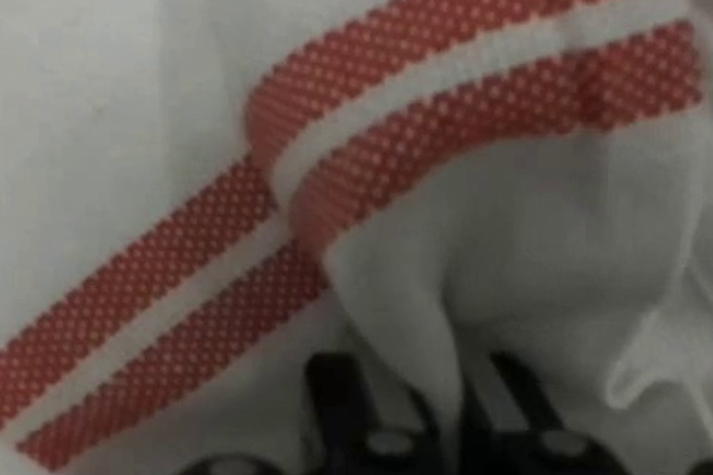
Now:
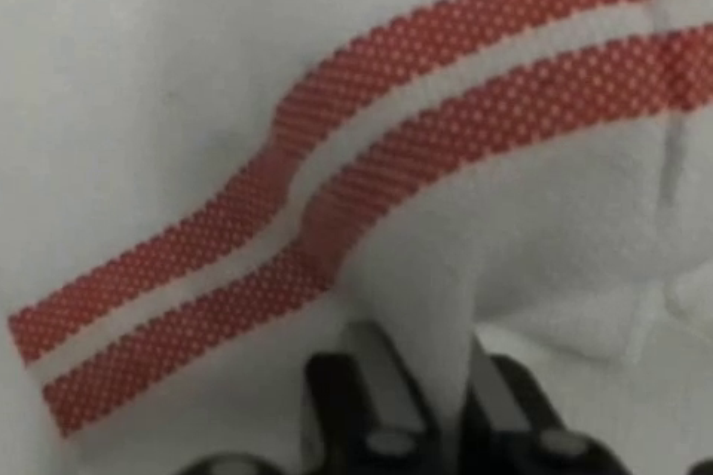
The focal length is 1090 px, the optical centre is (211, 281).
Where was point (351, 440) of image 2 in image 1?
on the gripper
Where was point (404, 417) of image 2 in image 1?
on the gripper
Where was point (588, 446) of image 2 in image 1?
on the gripper
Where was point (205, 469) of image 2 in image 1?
on the gripper
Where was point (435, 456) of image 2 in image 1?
on the gripper
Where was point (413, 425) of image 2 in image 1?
on the gripper
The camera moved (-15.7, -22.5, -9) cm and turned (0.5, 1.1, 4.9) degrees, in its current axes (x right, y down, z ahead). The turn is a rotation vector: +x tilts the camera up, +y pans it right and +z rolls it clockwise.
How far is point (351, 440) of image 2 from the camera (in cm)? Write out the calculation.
In image 1: it moves with the camera, so can't triangulate
Depth ~ 13.4 cm
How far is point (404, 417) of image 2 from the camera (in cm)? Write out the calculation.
In image 1: it moves with the camera, so can't triangulate
Depth ~ 13.8 cm
